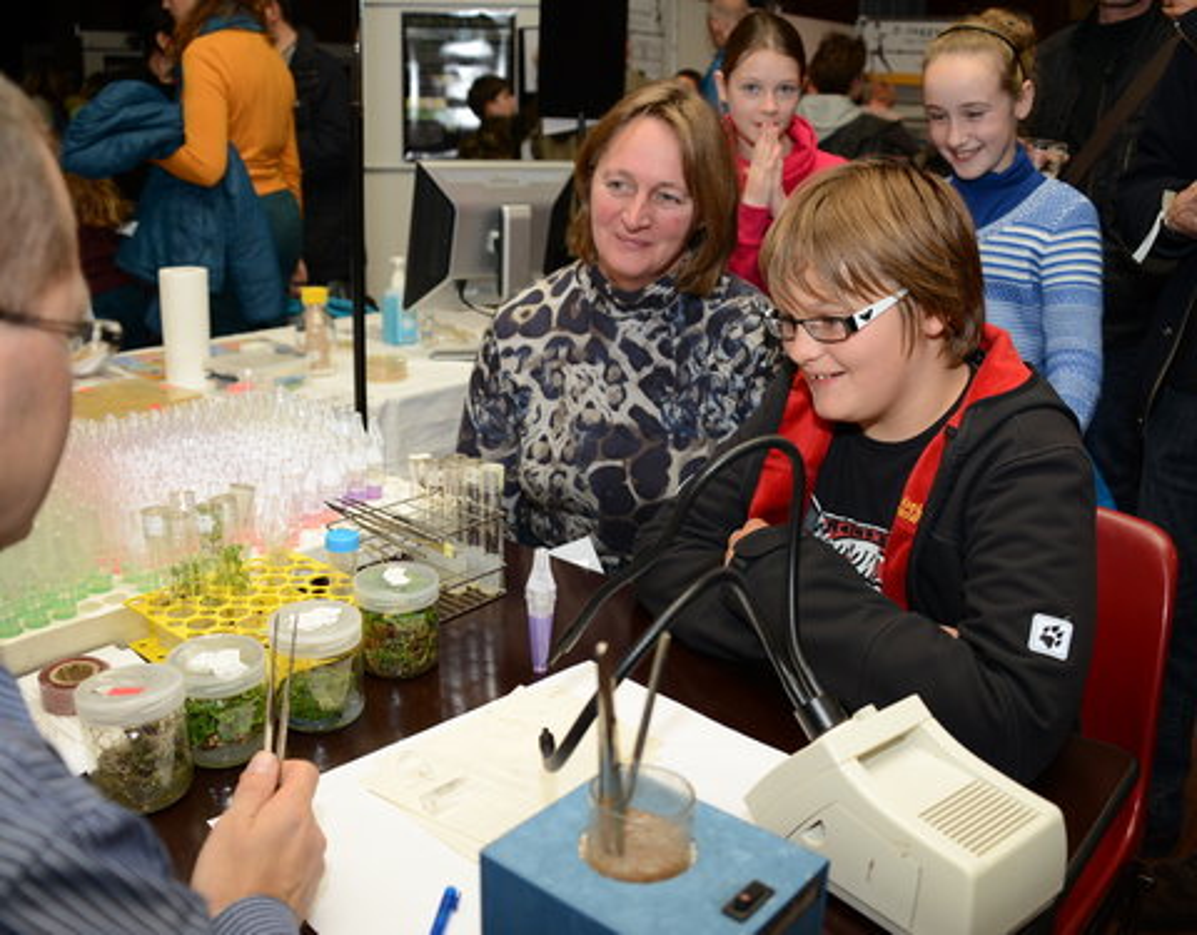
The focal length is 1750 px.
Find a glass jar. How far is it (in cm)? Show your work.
Pixel: (135, 734)
Edge pixels: (120, 666), (155, 811)
Size in pixels = √((155 - 120)² + (811 - 666)²) = 149 px
True size ≈ 11.1 cm
Depth = focal length × true size / size in pixels = 1750 × 11.1 / 149 = 130.4 cm
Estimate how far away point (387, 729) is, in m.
1.426
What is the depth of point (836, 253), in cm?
157.5
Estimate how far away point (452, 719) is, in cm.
144.1
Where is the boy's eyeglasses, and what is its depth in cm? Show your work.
Pixel: (831, 322)
Edge pixels: (769, 332), (908, 292)
Size in pixels = √((908 - 769)² + (332 - 292)²) = 145 px
True size ≈ 13.2 cm
Depth = focal length × true size / size in pixels = 1750 × 13.2 / 145 = 159.3 cm
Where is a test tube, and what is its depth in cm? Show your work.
Pixel: (492, 524)
Edge pixels: (490, 462), (495, 592)
Size in pixels = √((495 - 490)² + (592 - 462)²) = 130 px
True size ≈ 12.6 cm
Depth = focal length × true size / size in pixels = 1750 × 12.6 / 130 = 169.6 cm
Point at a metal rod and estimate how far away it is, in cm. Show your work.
Pixel: (647, 716)
Edge pixels: (624, 806), (664, 634)
Size in pixels = √((664 - 624)² + (806 - 634)²) = 177 px
True size ≈ 10.9 cm
Depth = focal length × true size / size in pixels = 1750 × 10.9 / 177 = 107.8 cm
